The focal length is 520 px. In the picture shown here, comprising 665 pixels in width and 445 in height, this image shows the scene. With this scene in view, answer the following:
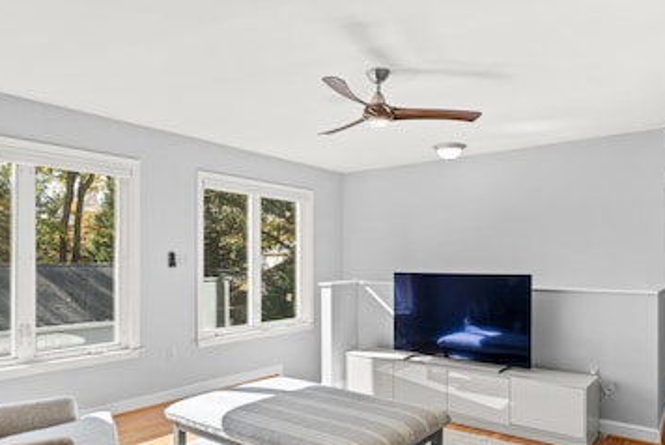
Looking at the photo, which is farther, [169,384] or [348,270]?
[348,270]

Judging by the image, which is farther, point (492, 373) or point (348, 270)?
point (348, 270)

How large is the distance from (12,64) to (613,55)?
348 cm

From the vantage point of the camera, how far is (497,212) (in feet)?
17.0

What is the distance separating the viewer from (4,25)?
279 centimetres

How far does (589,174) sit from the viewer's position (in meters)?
4.61

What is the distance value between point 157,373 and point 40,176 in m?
1.89

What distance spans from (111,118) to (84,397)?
226 centimetres

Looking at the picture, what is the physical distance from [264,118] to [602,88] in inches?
98.1

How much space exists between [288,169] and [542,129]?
2.78 metres

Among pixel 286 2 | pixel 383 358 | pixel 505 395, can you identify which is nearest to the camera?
pixel 286 2

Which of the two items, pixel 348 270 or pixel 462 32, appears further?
pixel 348 270

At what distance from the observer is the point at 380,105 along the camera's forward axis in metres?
3.04

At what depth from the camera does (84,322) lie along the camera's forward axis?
437 cm

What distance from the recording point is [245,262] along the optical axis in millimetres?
5680

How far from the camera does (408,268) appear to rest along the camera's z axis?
5.82 meters

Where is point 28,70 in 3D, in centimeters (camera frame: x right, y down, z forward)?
(-184, -91, 341)

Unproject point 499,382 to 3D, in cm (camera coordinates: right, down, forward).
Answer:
(133, 127, 398)

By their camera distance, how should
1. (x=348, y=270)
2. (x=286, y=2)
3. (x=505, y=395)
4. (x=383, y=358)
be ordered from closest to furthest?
(x=286, y=2), (x=505, y=395), (x=383, y=358), (x=348, y=270)

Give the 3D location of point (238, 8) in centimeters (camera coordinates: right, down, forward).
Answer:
(-42, -97, 253)

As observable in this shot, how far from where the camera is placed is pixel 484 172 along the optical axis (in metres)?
5.29

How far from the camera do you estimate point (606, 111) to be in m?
3.88

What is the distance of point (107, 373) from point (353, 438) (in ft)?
8.93
